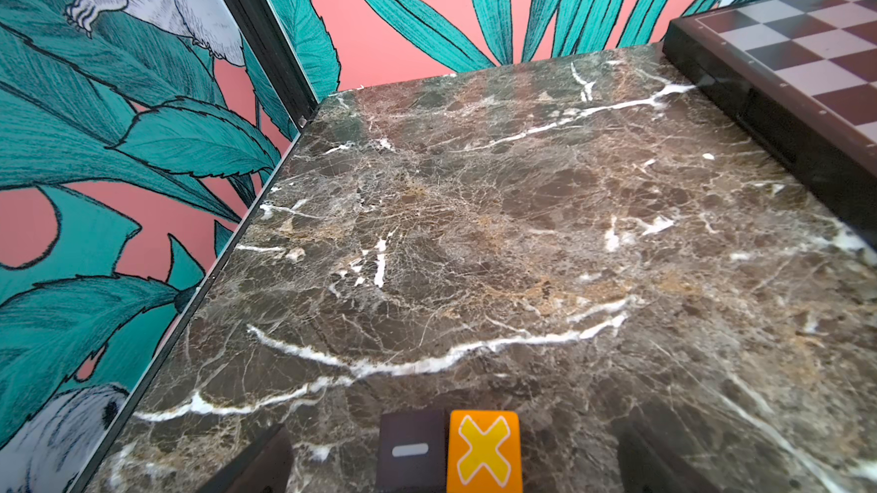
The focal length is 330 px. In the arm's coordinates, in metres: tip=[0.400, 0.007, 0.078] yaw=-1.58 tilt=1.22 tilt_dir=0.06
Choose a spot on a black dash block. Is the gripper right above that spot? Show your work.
Black dash block: pixel (410, 452)
Going straight down, the gripper lands at: (475, 474)
Offset right in the image: about -0.027 m
Offset up in the image: about 0.009 m
Image right, in the arm's axes = (cos(yaw), sin(yaw)) = (cos(-1.58), sin(-1.58)) = (-0.009, -1.000)
Image up, in the arm's axes = (-sin(yaw), cos(yaw)) = (1.000, -0.009)
Move = offset right * image right + offset up * image up = -0.027 * (-0.009, -1.000) + 0.009 * (1.000, -0.009) = (0.009, 0.027) m
Target = tip + move = (0.400, 0.007) + (0.009, 0.027) = (0.409, 0.034) m
Distance to move = sqrt(0.009^2 + 0.027^2) = 0.028 m
Lined up (within 0.02 m)? 0.028 >= 0.02, so no
